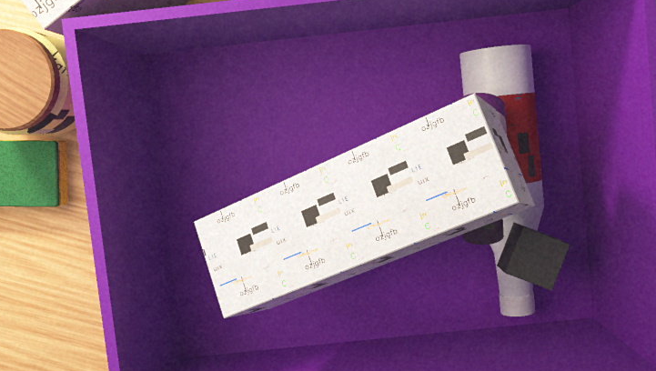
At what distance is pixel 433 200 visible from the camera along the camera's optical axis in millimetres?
463

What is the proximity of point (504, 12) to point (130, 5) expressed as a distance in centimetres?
31.5

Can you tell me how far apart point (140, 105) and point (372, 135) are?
0.207 m

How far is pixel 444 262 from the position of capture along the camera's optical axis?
0.666 metres

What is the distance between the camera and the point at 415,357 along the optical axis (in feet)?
1.992

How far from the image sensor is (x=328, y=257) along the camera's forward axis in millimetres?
491

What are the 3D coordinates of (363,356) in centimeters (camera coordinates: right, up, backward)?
(3.1, -14.9, -62.5)

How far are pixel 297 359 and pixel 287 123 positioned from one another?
0.213m

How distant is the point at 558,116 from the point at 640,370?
237 millimetres

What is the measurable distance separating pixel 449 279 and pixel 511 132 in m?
0.155

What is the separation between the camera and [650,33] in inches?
18.90

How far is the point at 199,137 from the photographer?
2.182ft

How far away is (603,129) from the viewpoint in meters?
0.583

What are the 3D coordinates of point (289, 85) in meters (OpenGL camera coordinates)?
(-0.035, 0.092, -0.658)

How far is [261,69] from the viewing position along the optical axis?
65.8 centimetres

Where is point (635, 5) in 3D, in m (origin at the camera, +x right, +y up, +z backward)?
(0.212, 0.125, -0.494)

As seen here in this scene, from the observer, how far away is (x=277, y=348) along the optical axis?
67.8 centimetres

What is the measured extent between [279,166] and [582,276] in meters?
0.298
